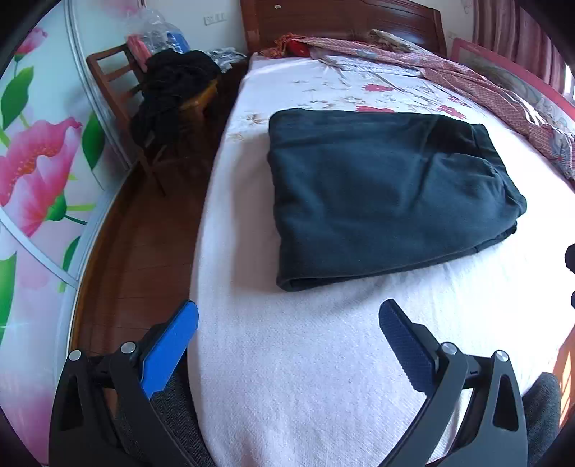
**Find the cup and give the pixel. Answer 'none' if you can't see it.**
none

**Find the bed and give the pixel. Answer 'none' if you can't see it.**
(323,377)

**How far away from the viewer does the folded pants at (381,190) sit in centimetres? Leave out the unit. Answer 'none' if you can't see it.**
17.4

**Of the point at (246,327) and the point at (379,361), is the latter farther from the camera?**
No.

